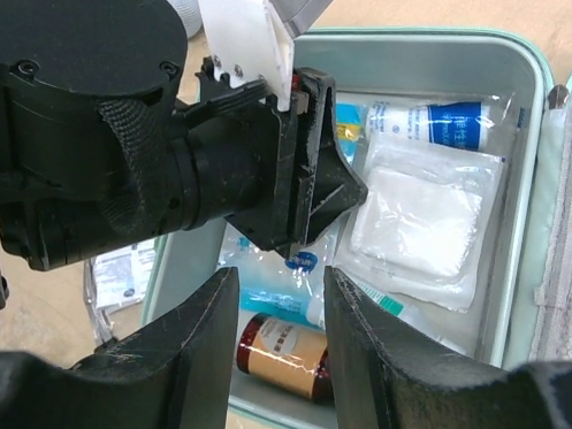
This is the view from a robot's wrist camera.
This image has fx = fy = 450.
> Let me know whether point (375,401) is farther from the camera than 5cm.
Yes
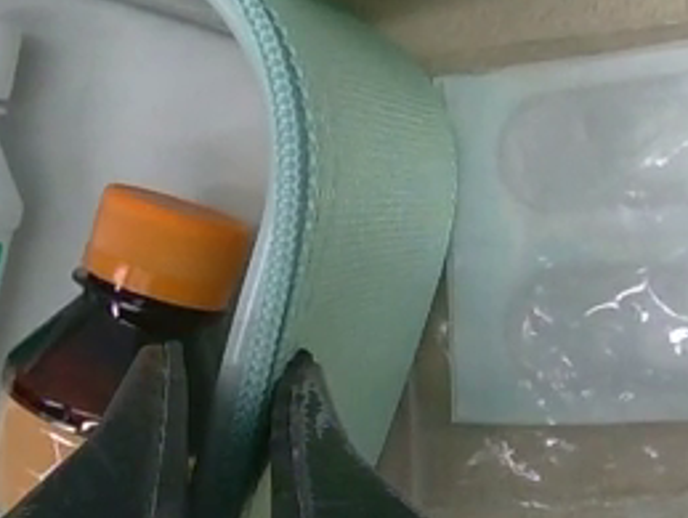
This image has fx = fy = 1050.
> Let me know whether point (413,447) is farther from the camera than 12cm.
Yes
